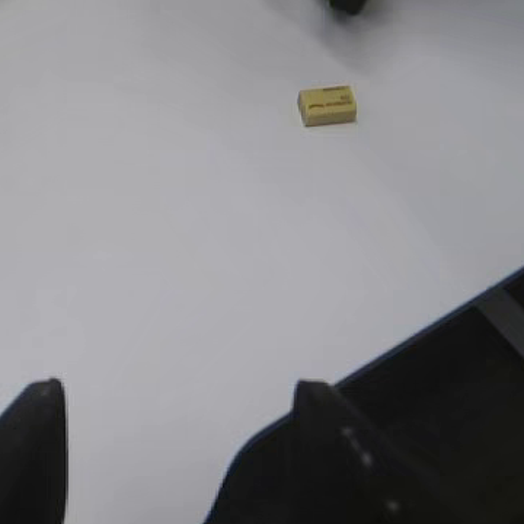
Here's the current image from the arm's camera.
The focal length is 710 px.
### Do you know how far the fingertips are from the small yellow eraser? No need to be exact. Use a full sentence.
The small yellow eraser lies roughly 356 millimetres from the fingertips.

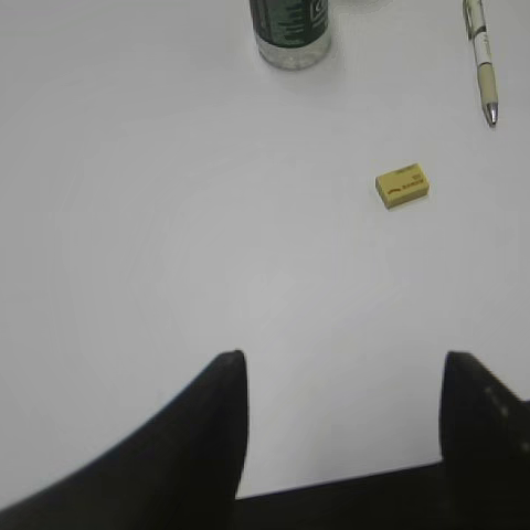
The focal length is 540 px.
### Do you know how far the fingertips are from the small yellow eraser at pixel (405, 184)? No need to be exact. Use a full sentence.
The small yellow eraser at pixel (405, 184) lies roughly 267 millimetres from the fingertips.

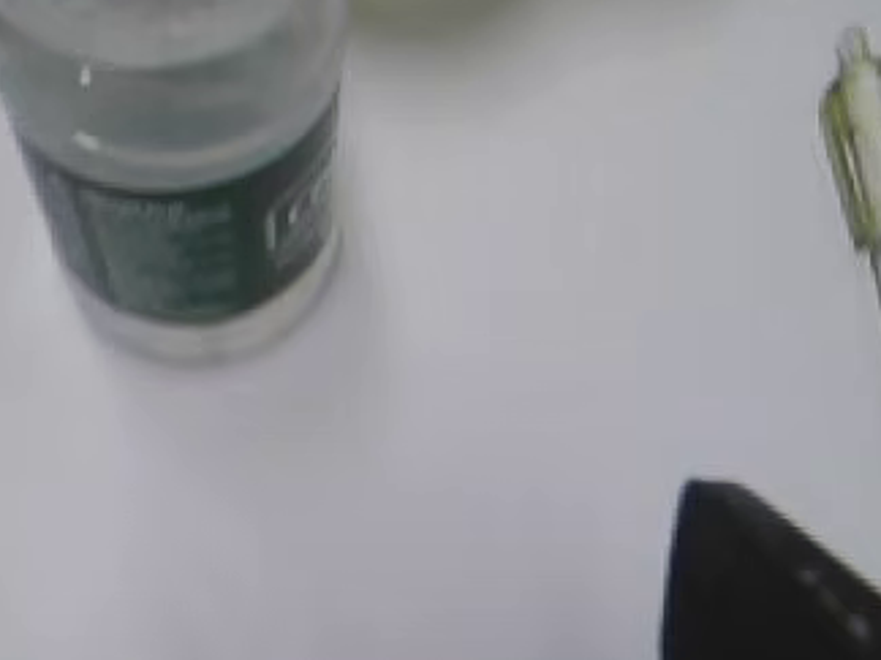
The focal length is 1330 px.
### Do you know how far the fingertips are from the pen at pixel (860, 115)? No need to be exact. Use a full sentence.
The pen lies roughly 228 millimetres from the fingertips.

